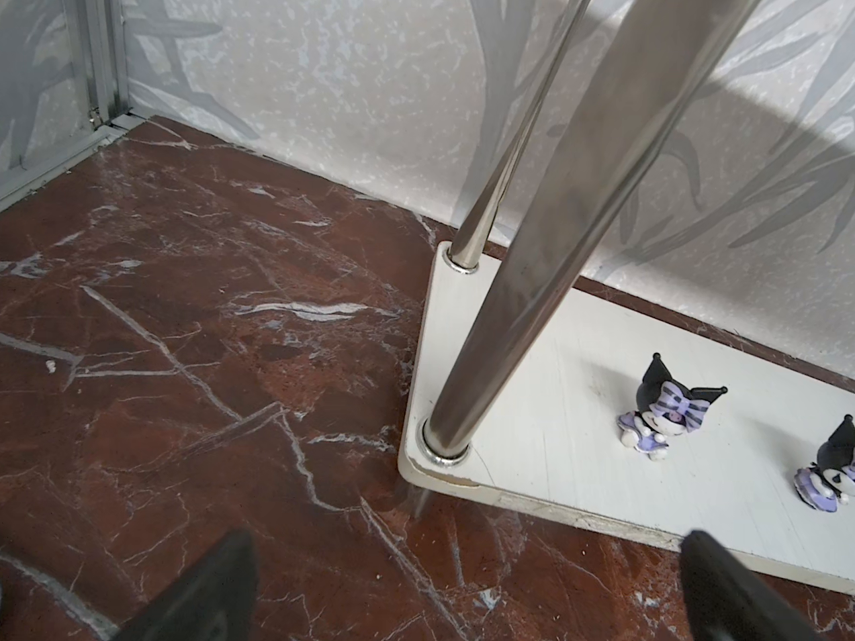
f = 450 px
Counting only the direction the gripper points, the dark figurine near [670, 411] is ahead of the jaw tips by 15.0 cm.
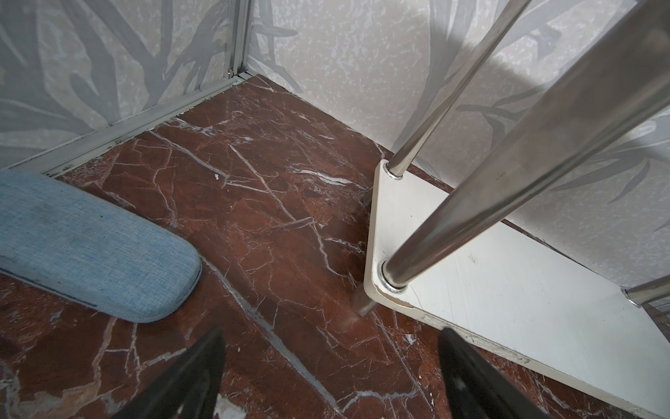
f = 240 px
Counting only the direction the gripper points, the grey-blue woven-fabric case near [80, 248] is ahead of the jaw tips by 6.9 cm.
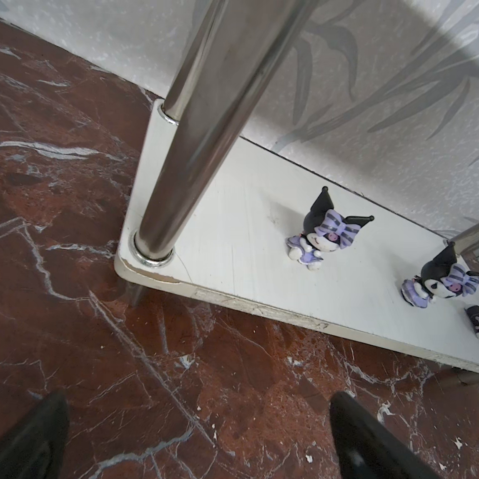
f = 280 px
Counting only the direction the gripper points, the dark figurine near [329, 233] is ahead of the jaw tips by 13.7 cm.
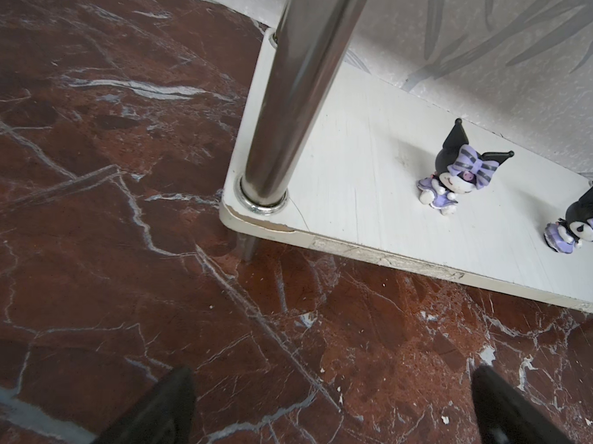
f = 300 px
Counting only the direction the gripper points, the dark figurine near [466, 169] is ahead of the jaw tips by 13.2 cm.
